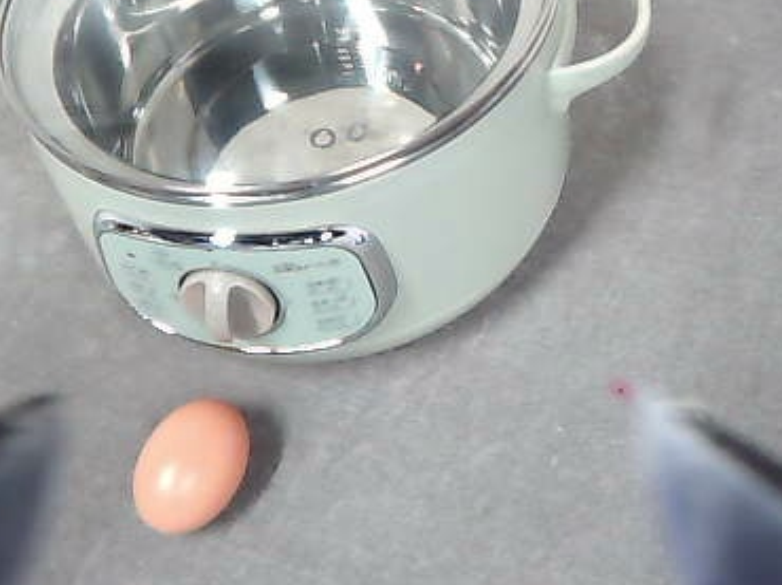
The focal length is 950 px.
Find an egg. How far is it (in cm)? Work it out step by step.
Location: (191, 465)
Edge pixels: (154, 529), (229, 405)
Size in the image = √((229 − 154)² + (529 − 405)²) = 145 px
Physical size ≈ 5.8 cm
Depth = focal length × physical size / size in the image = 950 × 5.8 / 145 = 38.0 cm
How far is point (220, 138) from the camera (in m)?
0.513
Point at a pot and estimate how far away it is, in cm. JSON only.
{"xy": [315, 227], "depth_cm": 34.5}
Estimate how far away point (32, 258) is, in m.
0.508
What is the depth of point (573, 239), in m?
0.466
